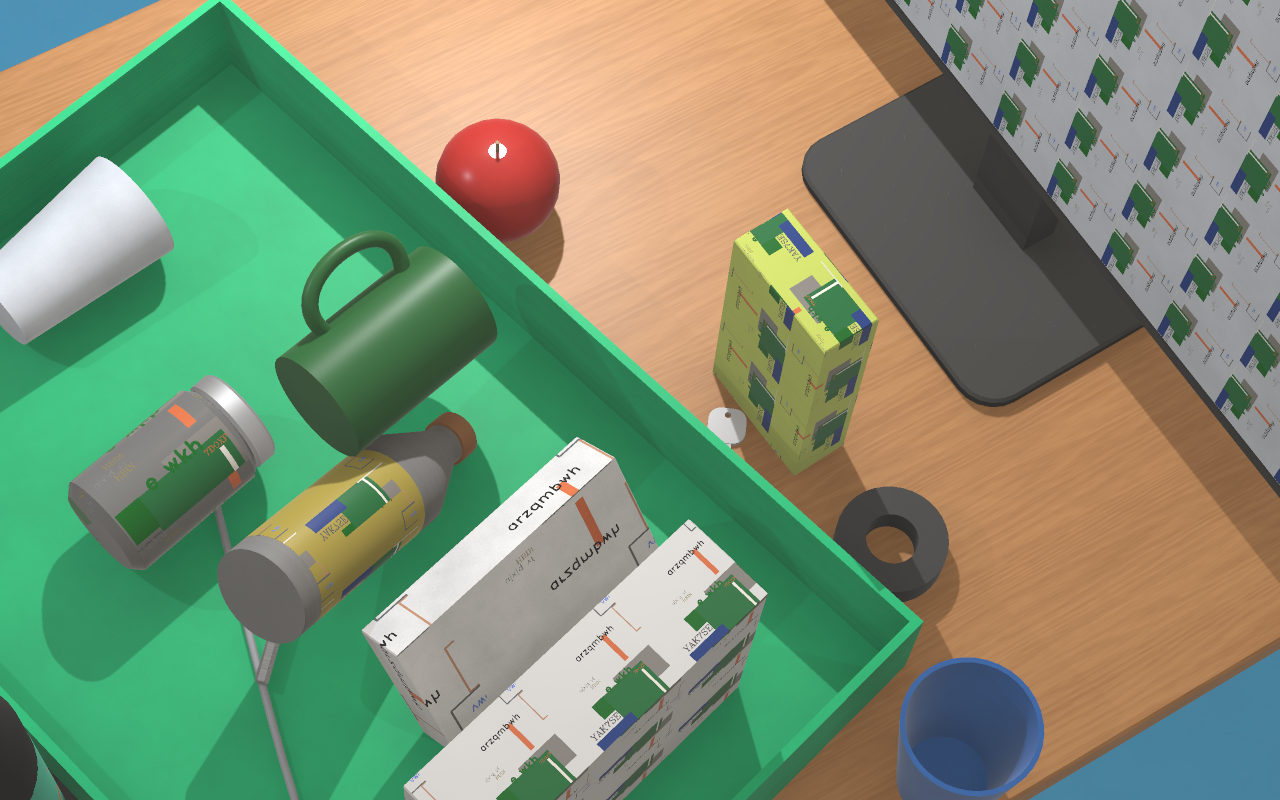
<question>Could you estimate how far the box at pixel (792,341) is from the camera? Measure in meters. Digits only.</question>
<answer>1.41</answer>
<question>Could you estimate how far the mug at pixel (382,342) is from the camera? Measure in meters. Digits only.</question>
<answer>1.42</answer>
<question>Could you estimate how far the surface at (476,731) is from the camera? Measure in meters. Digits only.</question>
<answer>1.28</answer>
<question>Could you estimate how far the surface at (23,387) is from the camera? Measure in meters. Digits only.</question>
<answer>1.53</answer>
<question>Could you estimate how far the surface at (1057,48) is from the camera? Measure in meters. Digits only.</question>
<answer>1.41</answer>
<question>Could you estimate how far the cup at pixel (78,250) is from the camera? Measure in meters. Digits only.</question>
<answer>1.50</answer>
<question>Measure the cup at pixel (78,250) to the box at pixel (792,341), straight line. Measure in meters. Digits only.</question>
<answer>0.44</answer>
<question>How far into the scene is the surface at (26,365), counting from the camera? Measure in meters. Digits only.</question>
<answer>1.54</answer>
